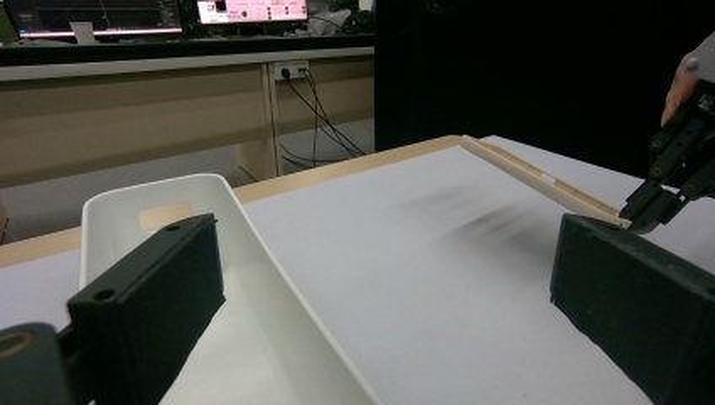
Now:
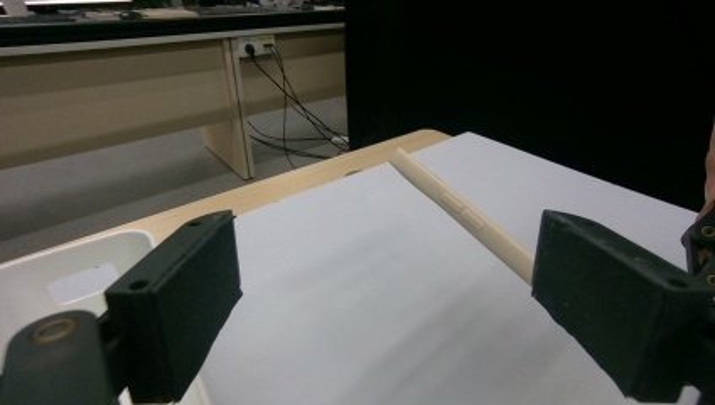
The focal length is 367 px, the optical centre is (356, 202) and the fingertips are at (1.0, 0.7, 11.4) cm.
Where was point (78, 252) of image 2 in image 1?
[162, 189]
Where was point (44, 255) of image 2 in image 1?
[132, 189]
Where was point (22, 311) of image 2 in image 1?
[120, 236]
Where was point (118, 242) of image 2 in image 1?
[197, 182]
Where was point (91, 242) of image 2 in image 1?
[172, 181]
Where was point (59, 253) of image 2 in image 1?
[145, 189]
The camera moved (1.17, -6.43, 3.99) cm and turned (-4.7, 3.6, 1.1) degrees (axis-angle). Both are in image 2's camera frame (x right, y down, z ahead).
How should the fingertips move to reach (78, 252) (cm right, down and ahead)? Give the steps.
In image 1: (162, 189)
Lens distortion: small
Corrected for the turn = (162, 189) rotated by (4.7, -3.6, -1.1) degrees = (130, 162)
Shift in y = 162 - 252 = -90 px
Pixels from centre = 162 - 202 = -40 px
Depth = (focal length * move down - pixels from centre * move ahead) / shift = (367 * (-6.43) - (-40) * 3.99) / (-90) = (-2359.81 - (-159.6)) / (-90) = -2200.21 / (-90) = 24.4 cm
Right of the camera: about -18.7 cm
Down from the camera: about 3.3 cm
Offset = (right, down, depth) - fingertips = (-18.7, 3.3, 24.4) - (1.0, 0.7, 11.4) = (-19.7, 2.6, 13.0) cm
Is that point where the fingertips would close? no
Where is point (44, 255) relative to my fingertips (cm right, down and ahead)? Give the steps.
In image 1: (132, 189)
Lens distortion: small
Corrected for the turn = (132, 189) rotated by (4.7, -3.6, -1.1) degrees = (97, 162)
Shift in y = 162 - 255 = -93 px
Pixels from centre = 162 - 202 = -40 px
Depth = (focal length * move down - pixels from centre * move ahead) / shift = (367 * (-6.43) - (-40) * 3.99) / (-93) = (-2359.81 - (-159.6)) / (-93) = -2200.21 / (-93) = 23.7 cm
Right of the camera: about -20.4 cm
Down from the camera: about 3.5 cm
Offset = (right, down, depth) - fingertips = (-20.4, 3.5, 23.7) - (1.0, 0.7, 11.4) = (-21.4, 2.8, 12.3) cm
Is that point where the fingertips would close? no
